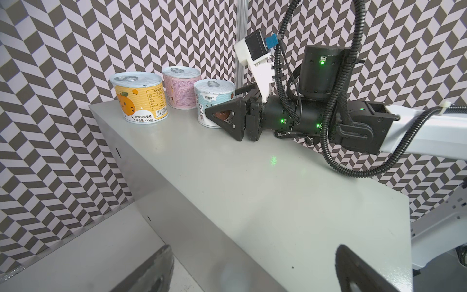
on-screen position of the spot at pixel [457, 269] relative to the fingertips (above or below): Below.
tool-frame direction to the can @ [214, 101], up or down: Up.
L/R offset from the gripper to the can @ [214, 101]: Left 5.9cm.
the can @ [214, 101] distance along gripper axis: 23.9cm.
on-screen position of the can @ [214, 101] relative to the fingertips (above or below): Above.
